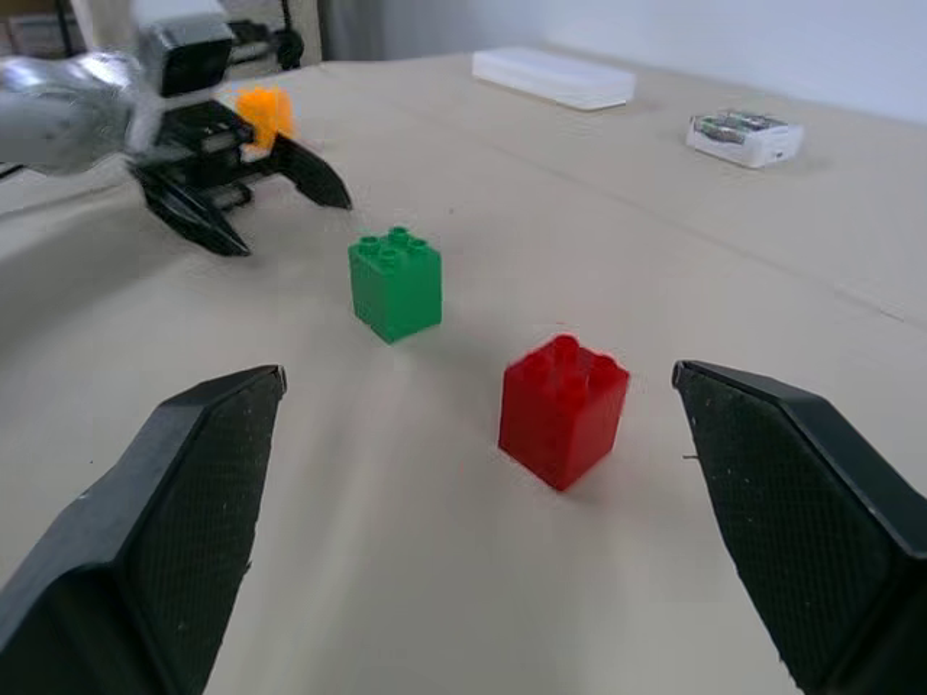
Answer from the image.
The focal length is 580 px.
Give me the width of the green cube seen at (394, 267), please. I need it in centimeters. 4.1 cm
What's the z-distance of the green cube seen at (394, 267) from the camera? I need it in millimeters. 246 mm
